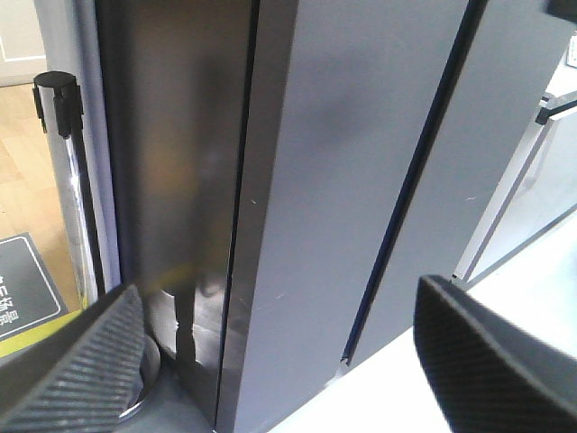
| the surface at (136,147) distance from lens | 100.5 centimeters |
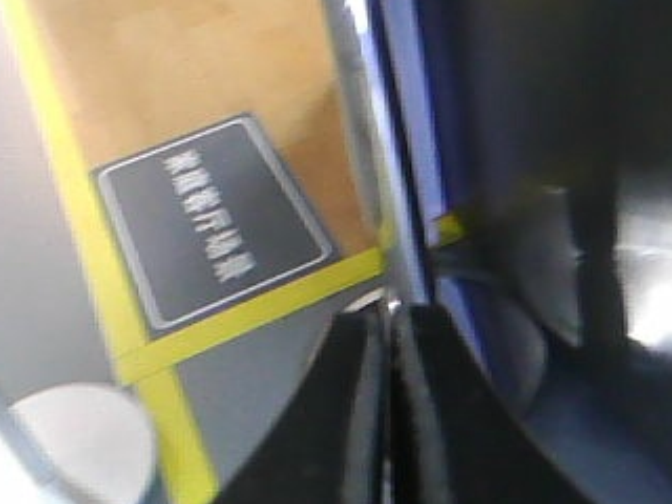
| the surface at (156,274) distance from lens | 161.5 centimeters |
